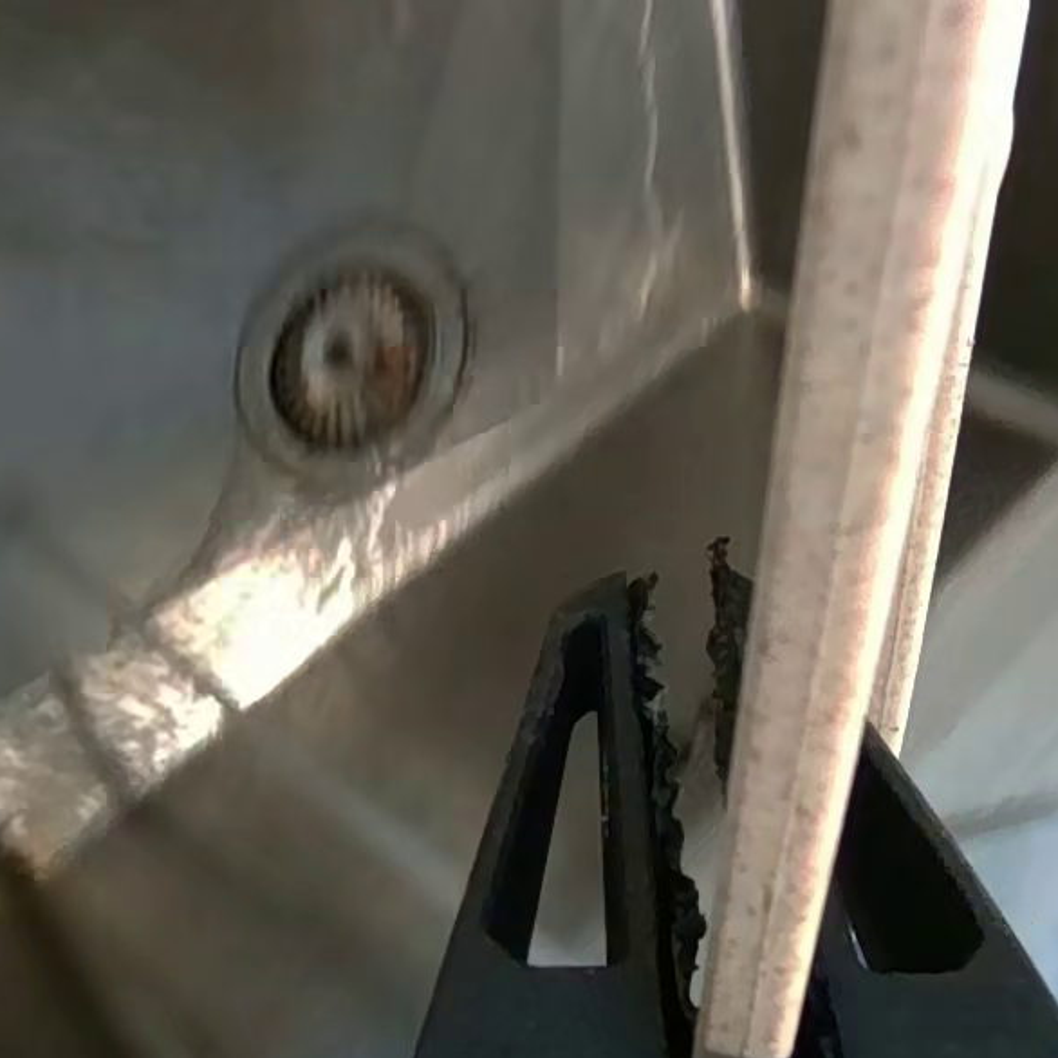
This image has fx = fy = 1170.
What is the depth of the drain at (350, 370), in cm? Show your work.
Real size ≈ 10.1 cm
Edges: (350, 239), (350, 475)
Apparent size = 475 - 239 = 236 px
Depth = focal length × real size / apparent size = 1170 × 10.1 / 236 = 50.1 cm
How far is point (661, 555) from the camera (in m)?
0.550
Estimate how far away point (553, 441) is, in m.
0.589
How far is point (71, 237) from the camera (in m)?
0.384
